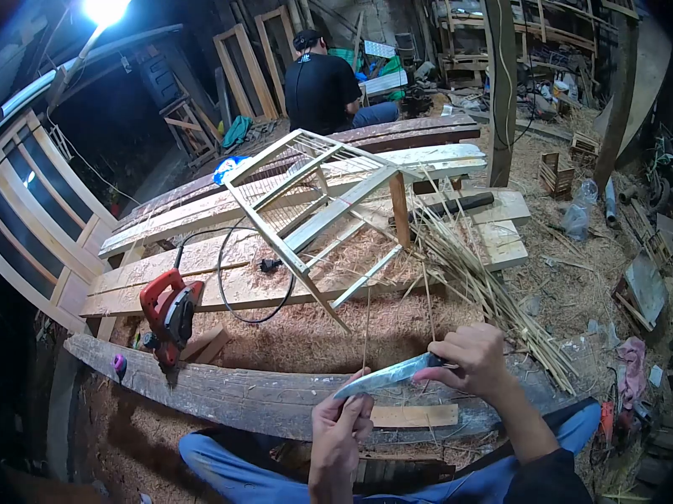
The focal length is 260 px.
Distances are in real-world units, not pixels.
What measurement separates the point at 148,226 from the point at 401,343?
121.3 centimetres

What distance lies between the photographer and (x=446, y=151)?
709 mm

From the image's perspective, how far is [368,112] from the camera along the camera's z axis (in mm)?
1438

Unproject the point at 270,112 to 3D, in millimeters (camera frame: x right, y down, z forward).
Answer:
(-797, -1687, 2710)

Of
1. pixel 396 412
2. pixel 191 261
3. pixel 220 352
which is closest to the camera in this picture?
pixel 396 412

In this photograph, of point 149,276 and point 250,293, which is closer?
point 250,293

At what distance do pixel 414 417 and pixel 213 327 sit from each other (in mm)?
979

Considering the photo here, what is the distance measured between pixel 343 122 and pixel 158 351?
1370 millimetres

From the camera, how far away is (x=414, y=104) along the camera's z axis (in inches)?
77.47

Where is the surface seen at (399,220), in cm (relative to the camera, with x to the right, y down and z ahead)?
(11.8, -6.0, 47.6)

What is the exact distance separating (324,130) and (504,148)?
36.15 inches

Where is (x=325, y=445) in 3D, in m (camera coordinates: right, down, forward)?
(-0.012, 0.217, 0.229)

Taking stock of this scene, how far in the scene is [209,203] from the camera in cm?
90.6

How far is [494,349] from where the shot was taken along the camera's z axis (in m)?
0.26

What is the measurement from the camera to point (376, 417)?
352mm

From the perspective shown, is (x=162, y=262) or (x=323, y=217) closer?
(x=323, y=217)

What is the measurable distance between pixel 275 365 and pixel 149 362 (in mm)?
459

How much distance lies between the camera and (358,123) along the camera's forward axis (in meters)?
1.41

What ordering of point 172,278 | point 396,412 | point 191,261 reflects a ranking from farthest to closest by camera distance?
point 191,261 → point 172,278 → point 396,412

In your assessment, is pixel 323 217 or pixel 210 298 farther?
pixel 210 298

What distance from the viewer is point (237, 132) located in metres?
2.60

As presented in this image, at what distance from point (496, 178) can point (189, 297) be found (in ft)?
4.39

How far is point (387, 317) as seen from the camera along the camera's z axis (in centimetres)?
92.1
